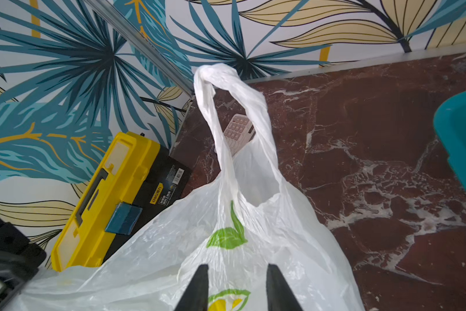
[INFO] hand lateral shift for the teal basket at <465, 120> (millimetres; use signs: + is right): +260
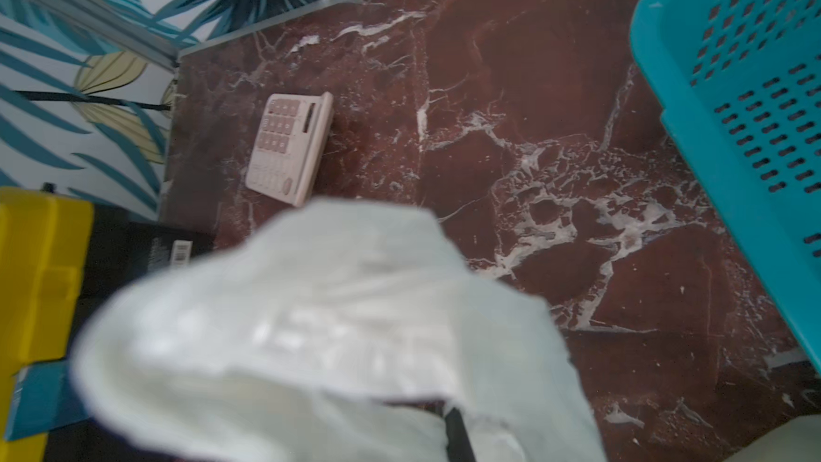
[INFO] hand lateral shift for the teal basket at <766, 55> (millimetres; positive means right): +227
